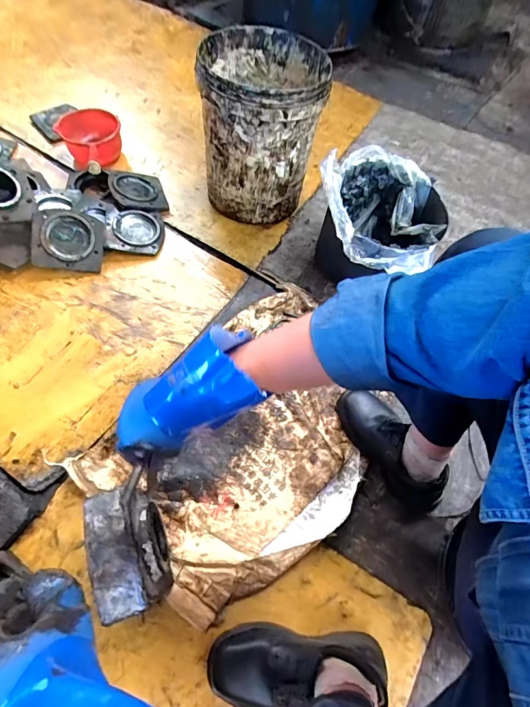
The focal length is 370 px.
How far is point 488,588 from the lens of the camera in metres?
0.322

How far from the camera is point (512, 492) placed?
0.237m

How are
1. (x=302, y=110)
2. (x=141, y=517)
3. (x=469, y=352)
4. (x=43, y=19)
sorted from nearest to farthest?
1. (x=469, y=352)
2. (x=141, y=517)
3. (x=302, y=110)
4. (x=43, y=19)

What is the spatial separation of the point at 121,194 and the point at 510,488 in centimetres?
105.9

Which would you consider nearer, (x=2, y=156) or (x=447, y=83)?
(x=2, y=156)

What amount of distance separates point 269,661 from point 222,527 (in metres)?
0.195

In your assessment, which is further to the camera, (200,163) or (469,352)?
(200,163)

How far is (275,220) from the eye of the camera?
101.2cm

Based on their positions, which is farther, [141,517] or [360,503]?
[360,503]

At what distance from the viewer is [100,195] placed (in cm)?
104.6

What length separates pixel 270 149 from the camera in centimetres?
84.3

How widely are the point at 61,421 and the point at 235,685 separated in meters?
0.542

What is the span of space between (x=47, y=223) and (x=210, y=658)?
0.953 metres

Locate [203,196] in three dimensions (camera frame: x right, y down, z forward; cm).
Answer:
(-17.6, -45.1, 106.3)

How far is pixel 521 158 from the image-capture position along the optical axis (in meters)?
1.288

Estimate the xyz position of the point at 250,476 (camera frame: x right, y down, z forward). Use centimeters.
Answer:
(-2.7, 23.1, 69.6)

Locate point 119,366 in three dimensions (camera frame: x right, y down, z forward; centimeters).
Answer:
(-31.7, 2.9, 80.8)

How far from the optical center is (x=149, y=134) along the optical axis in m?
1.193

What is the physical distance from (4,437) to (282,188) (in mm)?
828

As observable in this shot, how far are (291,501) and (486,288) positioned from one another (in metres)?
0.540

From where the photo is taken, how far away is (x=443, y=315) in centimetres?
28.6

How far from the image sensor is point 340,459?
723mm

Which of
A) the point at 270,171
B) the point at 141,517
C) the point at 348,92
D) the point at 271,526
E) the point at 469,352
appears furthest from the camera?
the point at 348,92
